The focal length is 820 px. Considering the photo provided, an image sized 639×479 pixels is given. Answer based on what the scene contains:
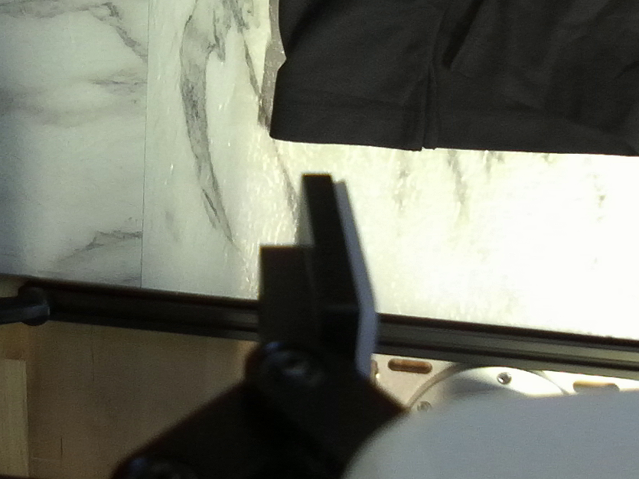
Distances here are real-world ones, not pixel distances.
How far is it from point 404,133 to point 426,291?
0.355 feet

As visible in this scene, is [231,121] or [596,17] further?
[231,121]

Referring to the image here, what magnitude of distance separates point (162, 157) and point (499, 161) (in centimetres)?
21.2

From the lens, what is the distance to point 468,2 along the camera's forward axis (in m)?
0.488

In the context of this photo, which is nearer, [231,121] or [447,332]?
[231,121]

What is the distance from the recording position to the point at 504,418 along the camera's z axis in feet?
0.255

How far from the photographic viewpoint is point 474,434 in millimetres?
76

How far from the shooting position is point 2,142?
53.1cm

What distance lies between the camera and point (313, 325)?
0.109 meters

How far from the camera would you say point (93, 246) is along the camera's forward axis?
1.807ft

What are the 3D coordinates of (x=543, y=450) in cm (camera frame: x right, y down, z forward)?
(1.9, 1.8, 7.5)

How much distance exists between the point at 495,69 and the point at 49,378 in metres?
0.374

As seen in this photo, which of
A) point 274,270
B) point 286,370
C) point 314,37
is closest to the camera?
point 286,370

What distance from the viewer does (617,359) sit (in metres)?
0.550

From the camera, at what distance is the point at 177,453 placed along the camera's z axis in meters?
0.096

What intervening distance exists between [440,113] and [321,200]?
390 millimetres

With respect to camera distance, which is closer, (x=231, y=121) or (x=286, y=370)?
(x=286, y=370)

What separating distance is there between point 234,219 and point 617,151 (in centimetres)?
23.7

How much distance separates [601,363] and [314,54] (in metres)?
0.269

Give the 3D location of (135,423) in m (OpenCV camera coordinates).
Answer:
(-0.135, 0.135, 0.599)

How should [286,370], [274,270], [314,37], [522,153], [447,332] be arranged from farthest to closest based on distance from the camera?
[447,332]
[522,153]
[314,37]
[274,270]
[286,370]

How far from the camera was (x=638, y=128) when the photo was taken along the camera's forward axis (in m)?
0.505

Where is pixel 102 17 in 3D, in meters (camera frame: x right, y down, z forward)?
(-0.136, -0.140, 0.506)
